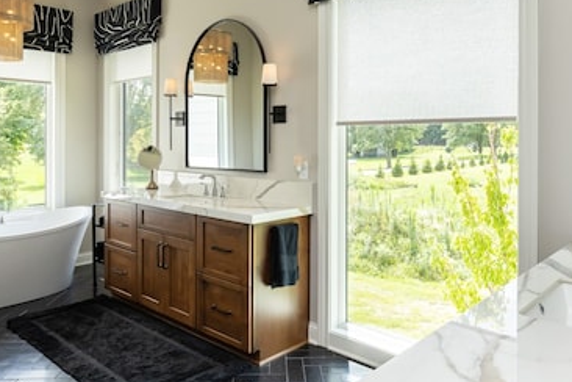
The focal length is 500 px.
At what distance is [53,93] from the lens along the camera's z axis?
520cm

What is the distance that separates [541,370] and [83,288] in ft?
14.2

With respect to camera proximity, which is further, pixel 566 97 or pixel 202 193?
pixel 202 193

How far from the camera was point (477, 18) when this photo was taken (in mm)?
2489

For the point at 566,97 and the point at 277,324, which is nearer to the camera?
the point at 566,97

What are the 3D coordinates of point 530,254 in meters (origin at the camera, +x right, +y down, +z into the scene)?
(1.17, 0.30, 2.39)

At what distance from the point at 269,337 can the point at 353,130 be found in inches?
55.0

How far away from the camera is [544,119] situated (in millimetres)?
2297

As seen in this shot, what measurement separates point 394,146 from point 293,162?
754mm

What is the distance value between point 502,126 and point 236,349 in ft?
6.74

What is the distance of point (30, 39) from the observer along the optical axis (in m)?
4.88

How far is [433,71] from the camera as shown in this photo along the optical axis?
2666 millimetres

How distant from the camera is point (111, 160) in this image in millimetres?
5439

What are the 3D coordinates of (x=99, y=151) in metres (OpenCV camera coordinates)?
(-2.07, -0.45, 5.55)

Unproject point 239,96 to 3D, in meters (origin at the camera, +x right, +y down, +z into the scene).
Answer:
(-0.35, -0.72, 3.73)

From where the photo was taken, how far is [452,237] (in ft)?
9.24

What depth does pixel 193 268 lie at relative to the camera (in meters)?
3.41

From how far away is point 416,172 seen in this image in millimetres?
2928

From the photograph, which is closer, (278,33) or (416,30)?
(416,30)

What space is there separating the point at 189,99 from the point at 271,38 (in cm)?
107

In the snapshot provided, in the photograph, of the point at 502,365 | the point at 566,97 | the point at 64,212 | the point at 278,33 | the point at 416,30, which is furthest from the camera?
the point at 64,212

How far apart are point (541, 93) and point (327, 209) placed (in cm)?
143

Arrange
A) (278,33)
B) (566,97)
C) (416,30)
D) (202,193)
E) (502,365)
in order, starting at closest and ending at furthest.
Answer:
(502,365), (566,97), (416,30), (278,33), (202,193)
